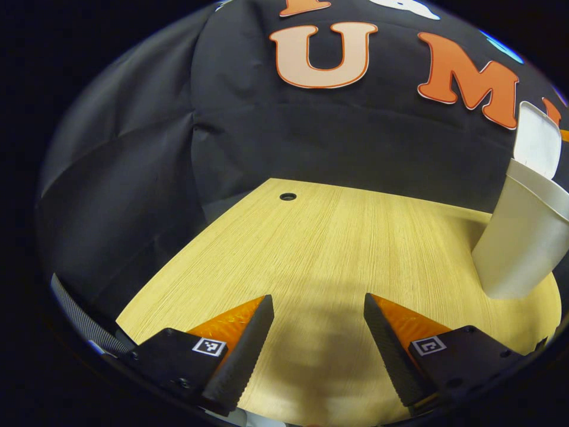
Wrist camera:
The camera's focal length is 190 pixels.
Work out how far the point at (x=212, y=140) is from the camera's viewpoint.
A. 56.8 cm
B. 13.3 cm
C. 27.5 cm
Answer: A
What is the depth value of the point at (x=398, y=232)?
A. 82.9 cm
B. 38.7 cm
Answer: B
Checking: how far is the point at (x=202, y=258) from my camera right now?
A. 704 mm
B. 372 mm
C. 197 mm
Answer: B
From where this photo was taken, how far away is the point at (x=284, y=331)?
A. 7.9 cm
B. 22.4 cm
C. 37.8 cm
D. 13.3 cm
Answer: B
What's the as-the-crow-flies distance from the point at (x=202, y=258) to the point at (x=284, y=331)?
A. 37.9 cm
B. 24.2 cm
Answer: B
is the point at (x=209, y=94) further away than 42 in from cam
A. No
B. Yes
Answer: A
